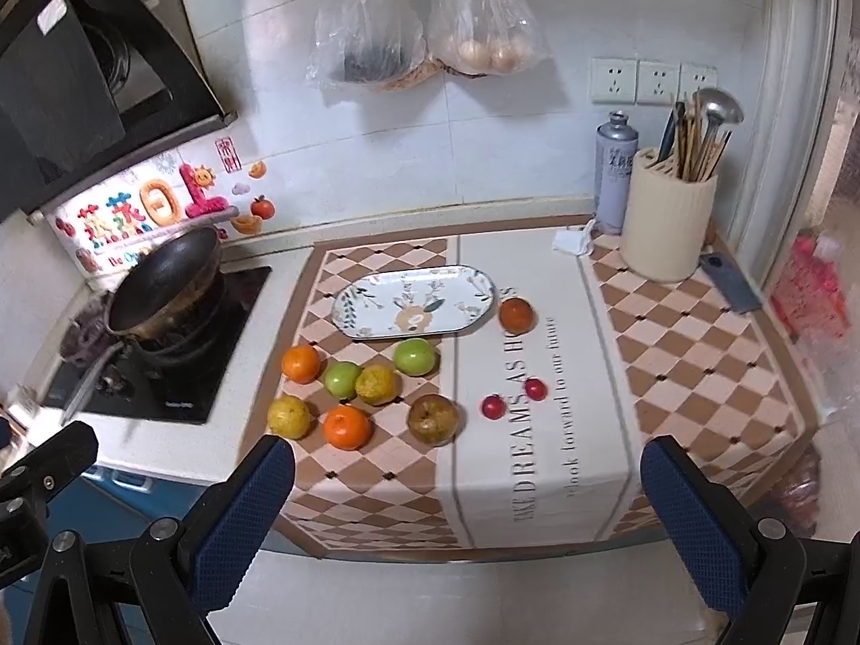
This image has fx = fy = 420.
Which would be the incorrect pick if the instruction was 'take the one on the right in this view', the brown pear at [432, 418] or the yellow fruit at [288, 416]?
The yellow fruit
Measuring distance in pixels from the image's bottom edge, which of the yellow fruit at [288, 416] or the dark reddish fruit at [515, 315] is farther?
The dark reddish fruit
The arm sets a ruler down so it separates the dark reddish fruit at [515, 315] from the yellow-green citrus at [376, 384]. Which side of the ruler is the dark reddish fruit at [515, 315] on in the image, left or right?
Right
